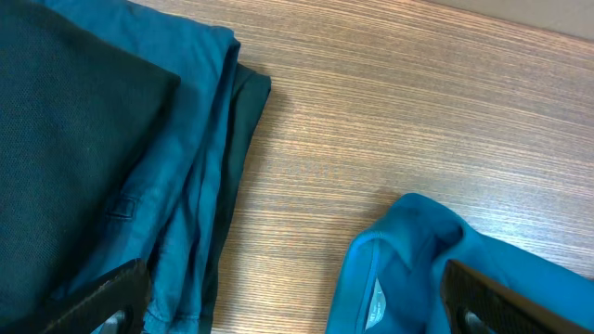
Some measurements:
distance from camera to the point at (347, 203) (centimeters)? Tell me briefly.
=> About 28.7 cm from the camera.
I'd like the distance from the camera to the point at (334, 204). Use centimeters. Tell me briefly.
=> Close to 28.6 cm.
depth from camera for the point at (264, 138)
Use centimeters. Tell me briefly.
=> Close to 28.4 cm.
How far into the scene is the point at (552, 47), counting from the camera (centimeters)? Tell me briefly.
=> Maybe 33.1 cm.
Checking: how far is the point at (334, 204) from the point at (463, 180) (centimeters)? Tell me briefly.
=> Just about 13.6 cm.
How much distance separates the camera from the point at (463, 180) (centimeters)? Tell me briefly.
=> About 30.4 cm.
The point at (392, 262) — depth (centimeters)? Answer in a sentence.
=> It's roughly 26.8 cm from the lens.
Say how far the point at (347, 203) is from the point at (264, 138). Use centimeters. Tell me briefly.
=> About 10.0 cm.
